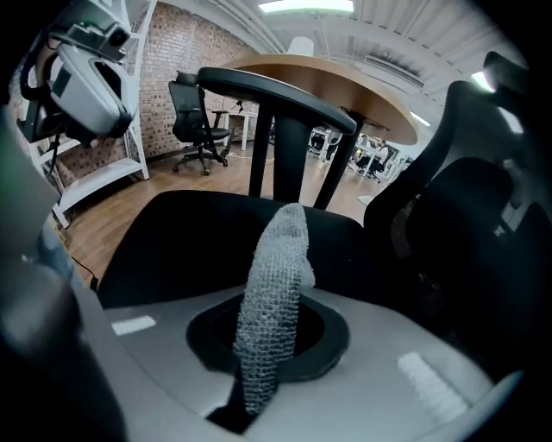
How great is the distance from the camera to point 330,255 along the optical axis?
6.92 inches

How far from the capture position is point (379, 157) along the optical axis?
285.4 centimetres

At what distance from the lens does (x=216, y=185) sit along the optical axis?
1.176 metres

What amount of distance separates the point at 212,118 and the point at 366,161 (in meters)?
3.938

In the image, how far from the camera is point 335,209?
1294 mm

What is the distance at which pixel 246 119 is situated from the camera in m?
2.100

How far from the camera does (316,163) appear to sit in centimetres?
276.6

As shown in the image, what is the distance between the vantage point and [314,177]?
1956 millimetres

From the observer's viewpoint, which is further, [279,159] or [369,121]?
[369,121]

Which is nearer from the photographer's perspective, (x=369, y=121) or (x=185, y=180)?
(x=369, y=121)

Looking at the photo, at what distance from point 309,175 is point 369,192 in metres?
1.311

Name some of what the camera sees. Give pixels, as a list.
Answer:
- cloth (273, 285)

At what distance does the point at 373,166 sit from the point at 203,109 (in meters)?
4.237

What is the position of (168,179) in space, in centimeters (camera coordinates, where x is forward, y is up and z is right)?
(111.0, 40.9, -110.0)

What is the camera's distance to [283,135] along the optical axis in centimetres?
18.5

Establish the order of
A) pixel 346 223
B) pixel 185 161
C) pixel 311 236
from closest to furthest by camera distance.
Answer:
pixel 311 236 < pixel 346 223 < pixel 185 161

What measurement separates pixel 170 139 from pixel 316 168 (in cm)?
259.0

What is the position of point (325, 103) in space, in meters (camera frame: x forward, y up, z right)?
(0.142, 0.164, 0.074)
